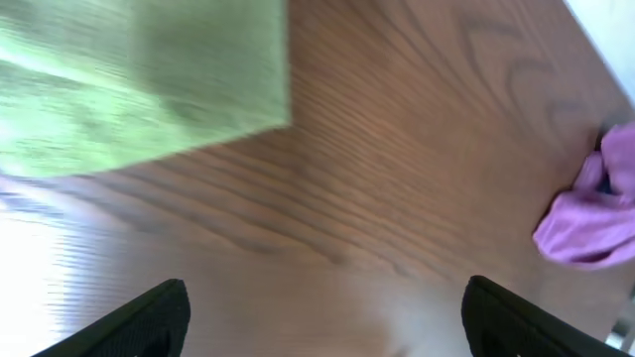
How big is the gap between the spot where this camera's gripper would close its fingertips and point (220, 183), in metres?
0.150

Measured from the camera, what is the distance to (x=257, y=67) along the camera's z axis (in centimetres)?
21.7

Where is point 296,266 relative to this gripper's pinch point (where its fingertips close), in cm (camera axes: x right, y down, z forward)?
(-2.0, 4.1, 18.0)

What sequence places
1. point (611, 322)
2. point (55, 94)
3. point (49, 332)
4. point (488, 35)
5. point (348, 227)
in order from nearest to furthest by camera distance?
1. point (55, 94)
2. point (49, 332)
3. point (348, 227)
4. point (488, 35)
5. point (611, 322)

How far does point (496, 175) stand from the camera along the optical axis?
384 millimetres

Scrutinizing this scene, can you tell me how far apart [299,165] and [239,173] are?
0.047m

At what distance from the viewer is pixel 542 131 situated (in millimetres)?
409

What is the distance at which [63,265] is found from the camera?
0.191 m

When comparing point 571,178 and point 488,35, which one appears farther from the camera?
point 571,178

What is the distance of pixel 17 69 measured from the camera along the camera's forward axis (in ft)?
0.511

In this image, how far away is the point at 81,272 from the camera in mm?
197

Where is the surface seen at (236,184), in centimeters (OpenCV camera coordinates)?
(-6.0, 0.4, 23.1)

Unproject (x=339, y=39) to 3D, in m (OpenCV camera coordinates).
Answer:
(0.014, -0.105, 0.240)

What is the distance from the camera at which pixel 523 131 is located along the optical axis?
0.388 meters

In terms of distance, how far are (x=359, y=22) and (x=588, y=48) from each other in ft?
1.193

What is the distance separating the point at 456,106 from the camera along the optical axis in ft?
1.054

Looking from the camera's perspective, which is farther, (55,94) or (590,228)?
(590,228)

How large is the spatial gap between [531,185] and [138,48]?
0.467 meters

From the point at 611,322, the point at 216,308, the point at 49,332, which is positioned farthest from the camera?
the point at 611,322

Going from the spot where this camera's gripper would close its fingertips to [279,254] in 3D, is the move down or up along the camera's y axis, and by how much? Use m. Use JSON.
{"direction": "down", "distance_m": 0.028}

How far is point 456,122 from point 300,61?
183mm

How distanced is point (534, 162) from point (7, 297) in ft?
1.718

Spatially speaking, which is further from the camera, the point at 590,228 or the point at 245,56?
the point at 590,228

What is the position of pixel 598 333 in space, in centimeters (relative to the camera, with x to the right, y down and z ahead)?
(66.0, 36.6, 75.7)

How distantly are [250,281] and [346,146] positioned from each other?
13.4cm

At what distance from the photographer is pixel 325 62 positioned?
24.0 centimetres

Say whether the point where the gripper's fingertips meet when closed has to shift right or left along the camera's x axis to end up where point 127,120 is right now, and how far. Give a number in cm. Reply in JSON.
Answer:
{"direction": "left", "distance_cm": 10.6}
